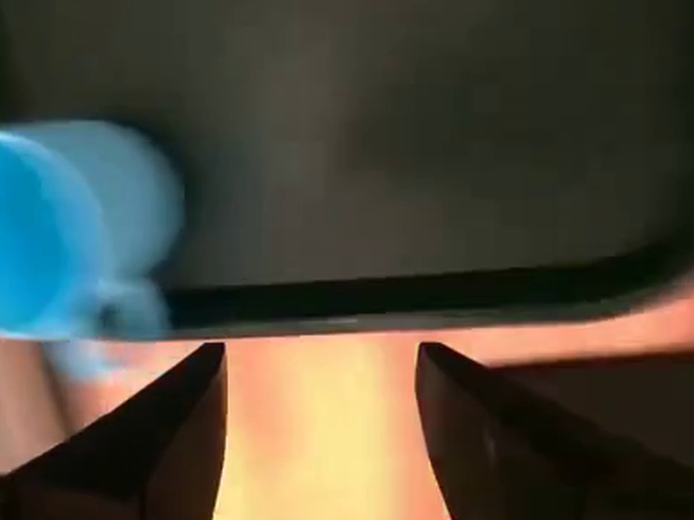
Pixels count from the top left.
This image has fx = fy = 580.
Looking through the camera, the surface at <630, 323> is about 27.9 cm away.
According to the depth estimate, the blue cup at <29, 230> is 25.5 cm from the camera.
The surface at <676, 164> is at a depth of 25.4 cm.
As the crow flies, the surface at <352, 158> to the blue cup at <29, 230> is 15.3 cm.
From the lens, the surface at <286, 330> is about 27.9 cm away.
